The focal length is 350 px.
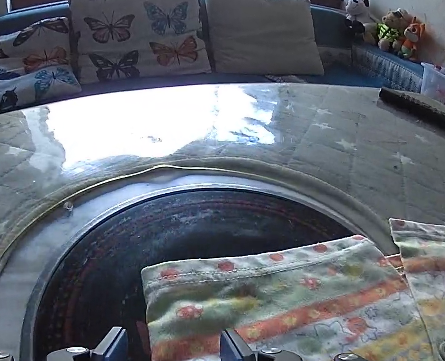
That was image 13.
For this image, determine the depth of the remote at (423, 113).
50.6 cm

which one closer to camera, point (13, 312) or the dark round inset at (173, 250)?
point (13, 312)

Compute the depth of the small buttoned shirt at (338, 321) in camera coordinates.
17.7 cm

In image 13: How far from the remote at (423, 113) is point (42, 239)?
56.2 cm

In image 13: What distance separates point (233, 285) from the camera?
19.3 cm

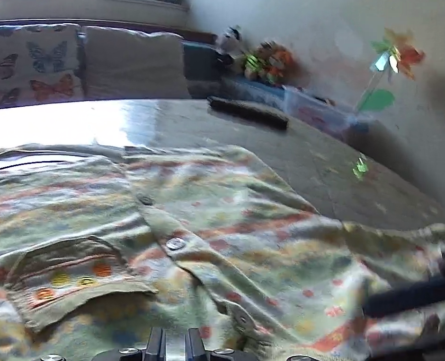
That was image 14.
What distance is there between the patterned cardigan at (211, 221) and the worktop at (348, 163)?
38.5 cm

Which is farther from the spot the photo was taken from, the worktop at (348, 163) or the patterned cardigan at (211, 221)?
the worktop

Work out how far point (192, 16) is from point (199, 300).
290.8 cm

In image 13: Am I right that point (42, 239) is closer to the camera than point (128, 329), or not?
no

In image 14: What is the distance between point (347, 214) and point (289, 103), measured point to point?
147.0 cm

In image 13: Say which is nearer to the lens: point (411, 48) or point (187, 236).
point (187, 236)

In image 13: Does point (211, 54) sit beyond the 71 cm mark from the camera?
yes

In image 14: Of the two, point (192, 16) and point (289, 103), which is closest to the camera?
point (289, 103)

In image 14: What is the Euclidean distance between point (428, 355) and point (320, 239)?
18.6 cm

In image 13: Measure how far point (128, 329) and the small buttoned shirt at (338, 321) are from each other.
11.6 cm

